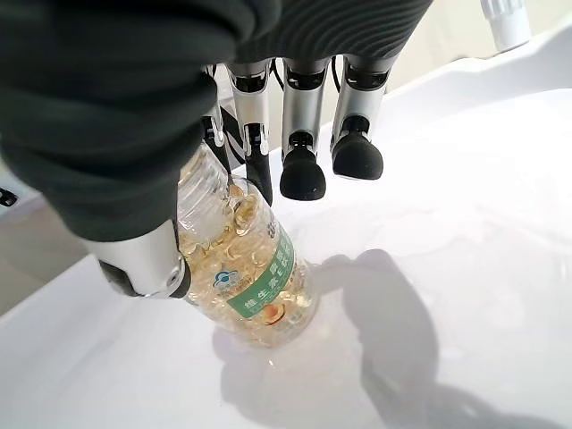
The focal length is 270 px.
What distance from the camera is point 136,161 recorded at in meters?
0.049

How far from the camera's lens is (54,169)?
0.045 m

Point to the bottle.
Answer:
(246, 278)

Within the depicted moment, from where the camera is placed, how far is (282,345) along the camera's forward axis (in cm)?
15.0
